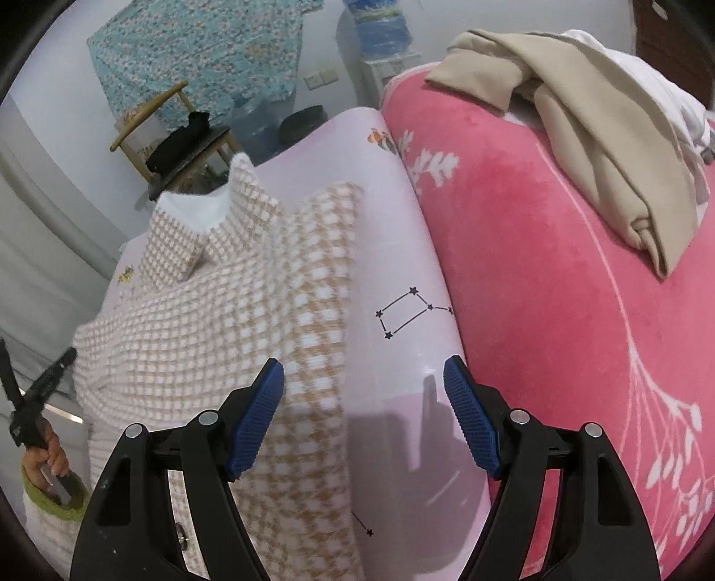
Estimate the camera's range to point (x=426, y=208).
23.3 centimeters
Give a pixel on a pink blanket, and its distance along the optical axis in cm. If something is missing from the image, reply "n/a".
(x=536, y=267), 15.2 centimeters
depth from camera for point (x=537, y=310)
14.4 centimeters
